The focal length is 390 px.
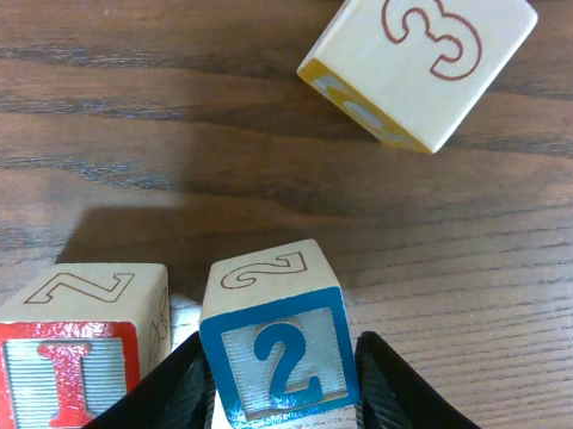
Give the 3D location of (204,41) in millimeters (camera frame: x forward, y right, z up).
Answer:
(90, -19, 41)

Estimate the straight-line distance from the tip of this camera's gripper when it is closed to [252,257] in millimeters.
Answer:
24

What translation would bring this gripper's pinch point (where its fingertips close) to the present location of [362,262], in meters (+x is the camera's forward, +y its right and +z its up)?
(0.014, 0.023, 0.020)

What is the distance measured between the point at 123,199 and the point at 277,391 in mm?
59

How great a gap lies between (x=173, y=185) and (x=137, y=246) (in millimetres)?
19

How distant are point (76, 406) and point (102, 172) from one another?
53 mm

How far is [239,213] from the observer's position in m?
0.102

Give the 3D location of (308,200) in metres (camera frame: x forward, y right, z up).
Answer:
(0.103, 0.006, 0.004)

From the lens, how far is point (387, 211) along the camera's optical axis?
106 mm

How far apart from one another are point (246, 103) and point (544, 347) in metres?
0.118

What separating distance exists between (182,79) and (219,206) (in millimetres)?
32

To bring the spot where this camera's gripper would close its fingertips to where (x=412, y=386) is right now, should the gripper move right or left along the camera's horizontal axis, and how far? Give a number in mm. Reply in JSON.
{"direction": "right", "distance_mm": 23}

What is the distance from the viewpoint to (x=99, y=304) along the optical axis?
0.264ft

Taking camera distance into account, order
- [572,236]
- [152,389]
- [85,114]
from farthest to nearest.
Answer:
1. [572,236]
2. [85,114]
3. [152,389]

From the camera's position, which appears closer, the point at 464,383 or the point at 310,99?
the point at 310,99

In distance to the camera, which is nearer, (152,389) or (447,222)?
(152,389)

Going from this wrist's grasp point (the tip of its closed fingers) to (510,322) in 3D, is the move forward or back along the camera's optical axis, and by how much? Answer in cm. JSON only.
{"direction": "forward", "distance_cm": 2.4}

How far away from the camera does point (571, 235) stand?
0.371ft

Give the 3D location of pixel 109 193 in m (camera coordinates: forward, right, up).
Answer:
(0.097, -0.045, 0.005)

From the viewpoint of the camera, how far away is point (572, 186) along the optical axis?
0.109 meters

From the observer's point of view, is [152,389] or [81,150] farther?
[81,150]

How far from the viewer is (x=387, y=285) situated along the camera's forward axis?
111mm

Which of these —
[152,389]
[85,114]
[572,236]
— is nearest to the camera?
[152,389]

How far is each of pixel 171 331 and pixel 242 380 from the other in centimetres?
3.9

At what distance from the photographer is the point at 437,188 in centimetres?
10.5

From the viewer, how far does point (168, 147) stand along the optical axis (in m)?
0.096

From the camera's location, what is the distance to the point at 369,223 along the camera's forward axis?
10.6cm
